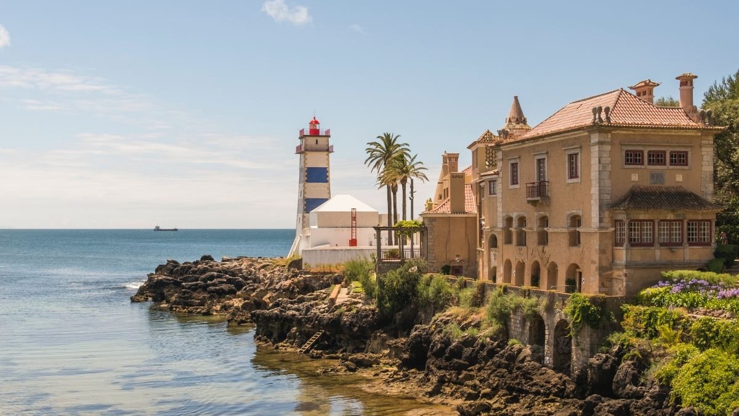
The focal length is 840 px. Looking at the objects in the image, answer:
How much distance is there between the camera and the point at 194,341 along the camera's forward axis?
5547cm

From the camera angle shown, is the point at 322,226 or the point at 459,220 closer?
the point at 459,220

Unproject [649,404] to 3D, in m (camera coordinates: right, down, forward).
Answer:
(9.71, 6.82, 29.33)

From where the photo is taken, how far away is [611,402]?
3045 centimetres

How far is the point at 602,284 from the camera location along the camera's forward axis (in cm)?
3734

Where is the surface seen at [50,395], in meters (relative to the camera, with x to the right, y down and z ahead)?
(-14.89, 8.77, 39.47)

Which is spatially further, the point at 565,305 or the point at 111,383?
the point at 111,383

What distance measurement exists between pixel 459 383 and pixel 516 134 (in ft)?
57.8

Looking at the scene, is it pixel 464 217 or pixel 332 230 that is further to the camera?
pixel 332 230

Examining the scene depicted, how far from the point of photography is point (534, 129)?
44.4m

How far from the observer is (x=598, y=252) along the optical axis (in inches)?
1470

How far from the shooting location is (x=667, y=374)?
96.8 ft

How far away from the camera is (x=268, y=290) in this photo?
2660 inches

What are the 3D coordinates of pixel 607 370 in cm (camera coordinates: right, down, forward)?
(903, 615, 3206)

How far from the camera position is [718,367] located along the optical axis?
1105 inches

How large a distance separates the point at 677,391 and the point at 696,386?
2.59 feet

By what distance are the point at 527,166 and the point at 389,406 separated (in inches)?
581

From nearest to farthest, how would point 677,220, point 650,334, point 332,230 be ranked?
point 650,334
point 677,220
point 332,230

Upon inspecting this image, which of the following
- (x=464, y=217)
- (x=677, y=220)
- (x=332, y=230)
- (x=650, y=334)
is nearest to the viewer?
(x=650, y=334)

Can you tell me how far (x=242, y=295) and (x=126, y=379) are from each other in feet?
96.4

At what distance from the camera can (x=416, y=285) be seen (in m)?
48.5

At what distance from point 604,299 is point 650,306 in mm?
1833

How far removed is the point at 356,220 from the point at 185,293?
54.8ft
